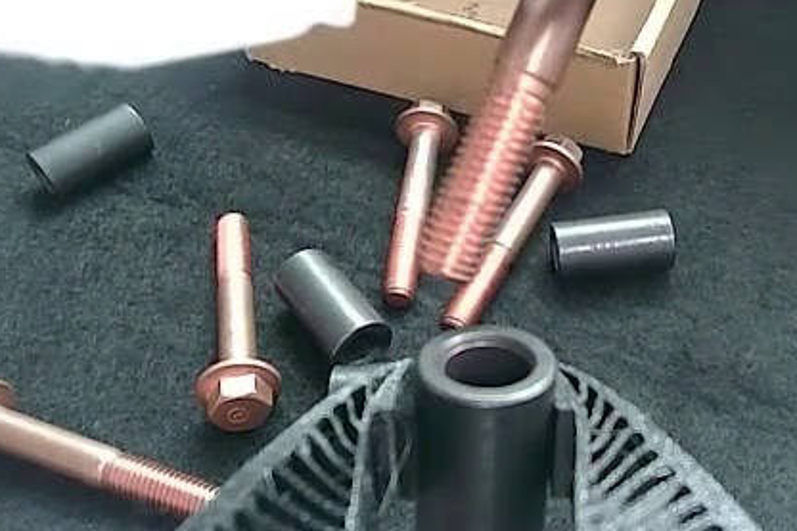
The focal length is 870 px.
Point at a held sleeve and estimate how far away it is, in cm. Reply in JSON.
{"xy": [483, 466], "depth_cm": 11.5}
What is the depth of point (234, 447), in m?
0.234
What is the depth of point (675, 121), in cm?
32.0
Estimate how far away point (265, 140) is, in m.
0.314
